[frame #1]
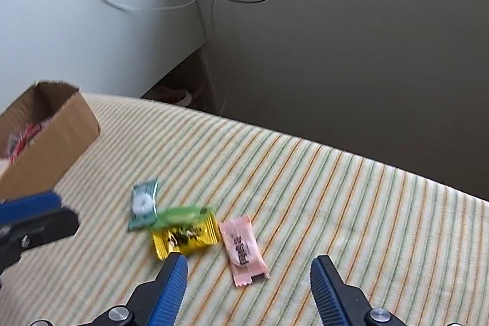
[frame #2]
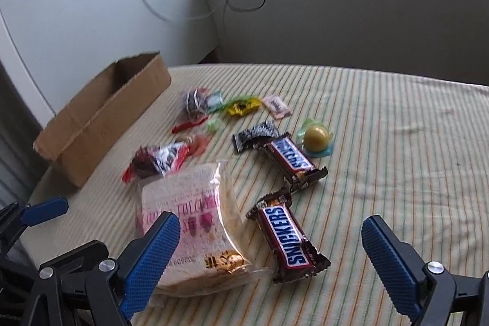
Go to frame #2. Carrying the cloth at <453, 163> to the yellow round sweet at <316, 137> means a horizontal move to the left in the frame.
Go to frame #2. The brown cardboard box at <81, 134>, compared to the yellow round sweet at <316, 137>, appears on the left side in the image.
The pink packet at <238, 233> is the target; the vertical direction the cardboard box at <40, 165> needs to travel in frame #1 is down.
